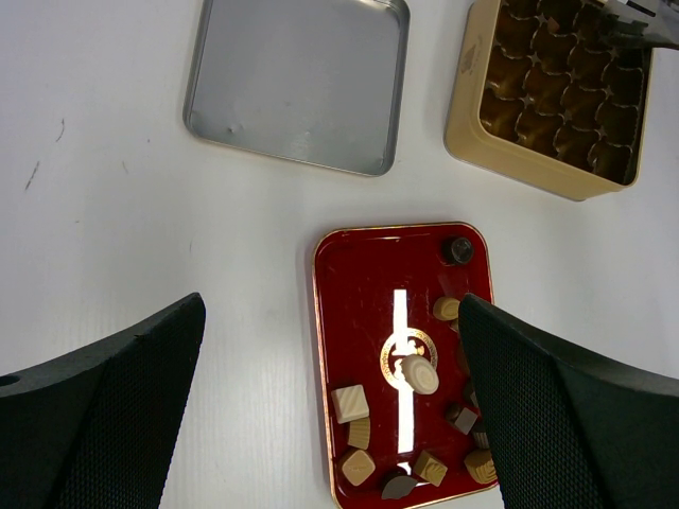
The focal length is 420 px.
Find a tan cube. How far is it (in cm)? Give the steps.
Location: (430, 469)
Edge pixels: (416, 461), (443, 475)
Apparent span = √((443 - 416)² + (475 - 461)²) = 30 px
True span ≈ 2.5 cm
Distance = focal length × true span / apparent span = 420 × 2.5 / 30 = 35.0 cm
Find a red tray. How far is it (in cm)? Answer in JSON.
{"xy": [373, 273], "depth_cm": 37.3}
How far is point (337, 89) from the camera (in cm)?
38.1
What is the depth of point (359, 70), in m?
0.388
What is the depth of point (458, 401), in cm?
38.1
